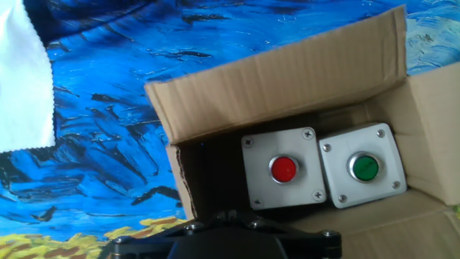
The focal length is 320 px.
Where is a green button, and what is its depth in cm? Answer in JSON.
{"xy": [366, 165], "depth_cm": 31.1}
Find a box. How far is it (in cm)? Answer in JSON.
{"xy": [329, 83], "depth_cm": 25.9}
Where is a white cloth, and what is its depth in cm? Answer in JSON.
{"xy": [26, 75], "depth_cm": 45.0}
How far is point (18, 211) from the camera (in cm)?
44.6
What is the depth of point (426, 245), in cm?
24.3
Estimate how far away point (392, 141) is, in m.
0.321
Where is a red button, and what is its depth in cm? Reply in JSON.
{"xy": [283, 168], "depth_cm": 30.9}
